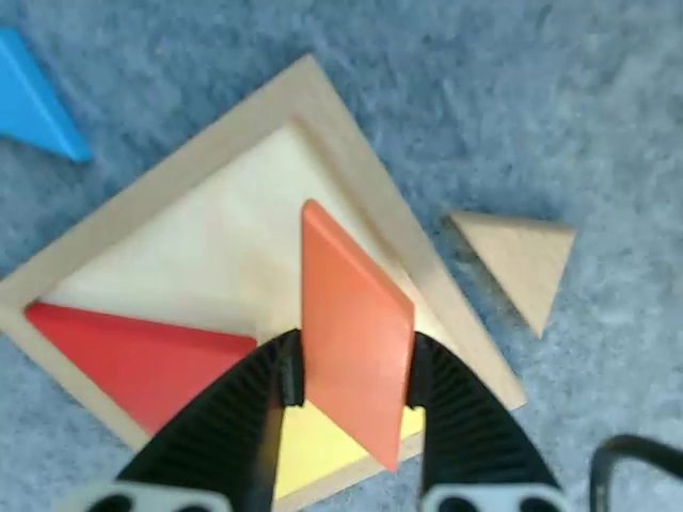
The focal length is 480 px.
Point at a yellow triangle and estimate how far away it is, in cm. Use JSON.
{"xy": [320, 452], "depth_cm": 16.0}
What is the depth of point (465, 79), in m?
0.12
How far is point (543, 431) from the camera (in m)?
0.17
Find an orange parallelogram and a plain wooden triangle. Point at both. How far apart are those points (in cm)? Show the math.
Orange parallelogram: at (353, 331), depth ≈ 11.0 cm
Plain wooden triangle: at (518, 262), depth ≈ 13.3 cm
Gap across the image ≈ 4.8 cm
Depth gap = 13.3 - 11.0 = 2.3 cm
Straight-line distance = sqrt(gap across the image^2 + depth gap^2) = sqrt(4.8^2 + 2.3^2) = 5.3 cm
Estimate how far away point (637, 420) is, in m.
0.16
